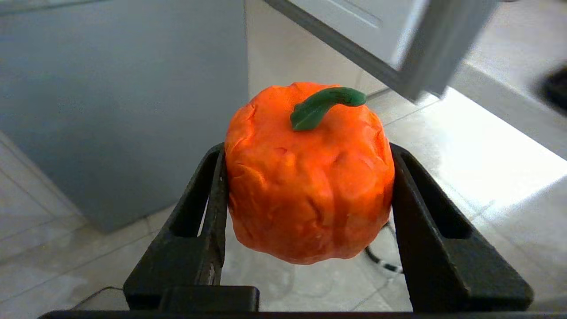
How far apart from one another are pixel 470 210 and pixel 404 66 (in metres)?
1.15

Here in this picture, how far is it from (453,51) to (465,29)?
28 mm

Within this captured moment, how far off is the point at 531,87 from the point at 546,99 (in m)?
0.02

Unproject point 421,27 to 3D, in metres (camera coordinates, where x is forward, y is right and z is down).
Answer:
(0.336, 0.161, -0.157)

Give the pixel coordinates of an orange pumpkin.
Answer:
(310, 177)

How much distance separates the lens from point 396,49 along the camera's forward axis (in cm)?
37.5

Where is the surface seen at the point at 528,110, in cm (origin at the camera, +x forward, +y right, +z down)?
(34.5, 29.5, -6.1)

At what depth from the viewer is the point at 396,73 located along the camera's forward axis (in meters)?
0.40

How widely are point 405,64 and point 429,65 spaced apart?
1.14 inches

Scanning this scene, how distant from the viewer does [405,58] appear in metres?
0.37

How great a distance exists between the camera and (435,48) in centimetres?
34.1

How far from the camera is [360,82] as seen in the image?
1.51 meters

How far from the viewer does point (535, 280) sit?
1.10 metres

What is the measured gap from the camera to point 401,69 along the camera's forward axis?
38.5 cm

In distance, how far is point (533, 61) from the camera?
1.275ft
